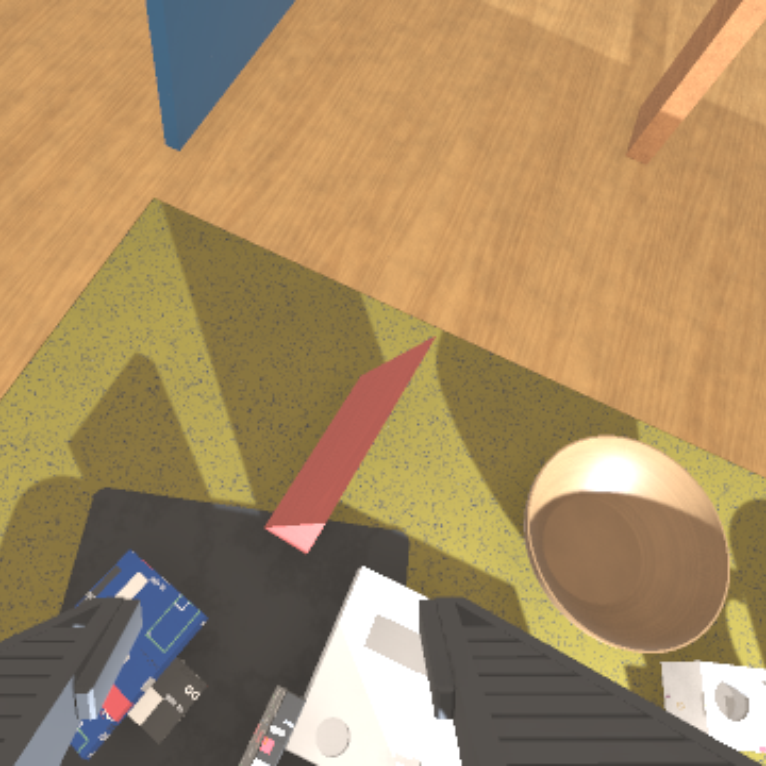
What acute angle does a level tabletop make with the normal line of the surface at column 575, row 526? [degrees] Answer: around 90 degrees
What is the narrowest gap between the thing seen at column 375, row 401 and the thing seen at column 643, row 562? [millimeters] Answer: around 121 millimeters
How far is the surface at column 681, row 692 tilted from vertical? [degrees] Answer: around 0 degrees
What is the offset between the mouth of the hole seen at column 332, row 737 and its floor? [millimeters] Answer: around 7 millimeters
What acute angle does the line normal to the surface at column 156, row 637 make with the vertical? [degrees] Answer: around 24 degrees
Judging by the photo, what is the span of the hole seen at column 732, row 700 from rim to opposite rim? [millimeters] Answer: around 27 millimeters
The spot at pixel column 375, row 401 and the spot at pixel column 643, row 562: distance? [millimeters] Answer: around 271 millimeters
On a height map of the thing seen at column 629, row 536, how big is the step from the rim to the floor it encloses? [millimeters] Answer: around 56 millimeters
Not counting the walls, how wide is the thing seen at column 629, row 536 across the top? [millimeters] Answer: around 159 millimeters
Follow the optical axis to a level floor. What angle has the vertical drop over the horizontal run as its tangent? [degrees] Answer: around 63 degrees
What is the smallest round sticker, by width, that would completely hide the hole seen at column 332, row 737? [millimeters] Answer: around 24 millimeters
